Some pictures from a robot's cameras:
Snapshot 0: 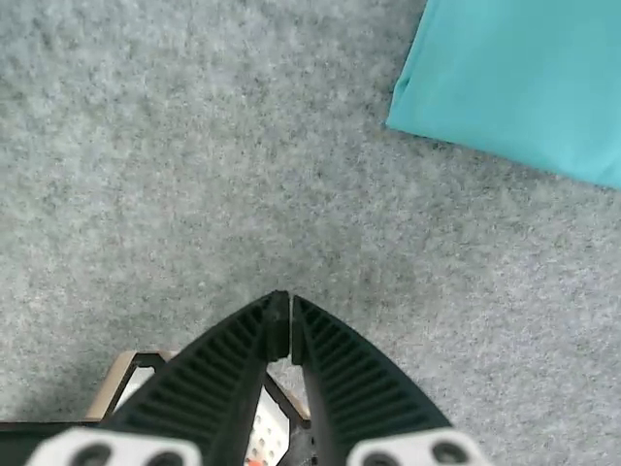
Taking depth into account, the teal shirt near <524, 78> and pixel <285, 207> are twelve centimetres apart.
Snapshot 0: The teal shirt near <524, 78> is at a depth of eighteen centimetres.
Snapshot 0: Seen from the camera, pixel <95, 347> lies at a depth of twenty-five centimetres.
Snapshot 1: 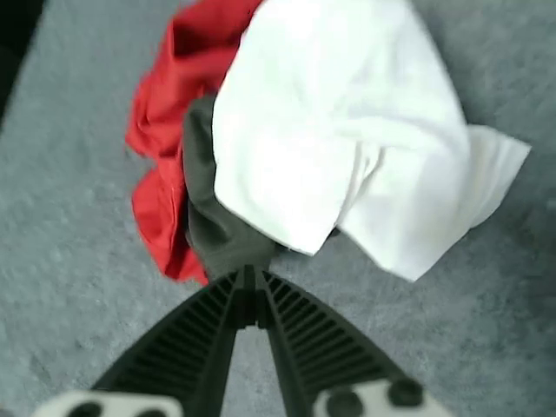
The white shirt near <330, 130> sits twenty centimetres from the camera.
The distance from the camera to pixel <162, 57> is twenty-five centimetres.
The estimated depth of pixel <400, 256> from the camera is twenty-four centimetres.
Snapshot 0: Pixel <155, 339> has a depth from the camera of twenty-five centimetres.
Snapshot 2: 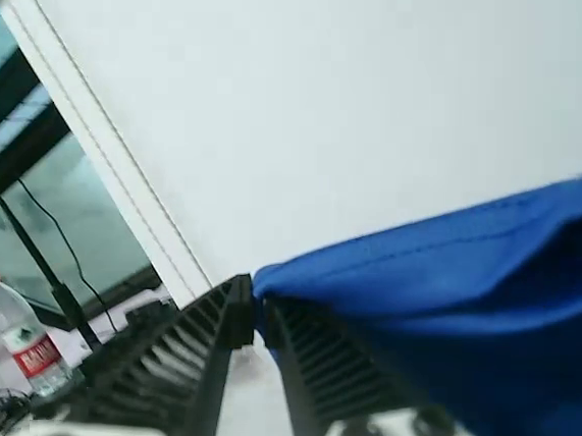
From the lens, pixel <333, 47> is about forty-five centimetres away.
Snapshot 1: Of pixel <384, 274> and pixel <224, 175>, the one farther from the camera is pixel <384, 274>.
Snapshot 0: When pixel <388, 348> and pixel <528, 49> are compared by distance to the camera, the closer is pixel <528, 49>.
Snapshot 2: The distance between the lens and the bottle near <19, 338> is seventy-three centimetres.
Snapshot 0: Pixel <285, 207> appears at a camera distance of twenty-two centimetres.
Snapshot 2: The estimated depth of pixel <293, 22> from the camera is forty-six centimetres.
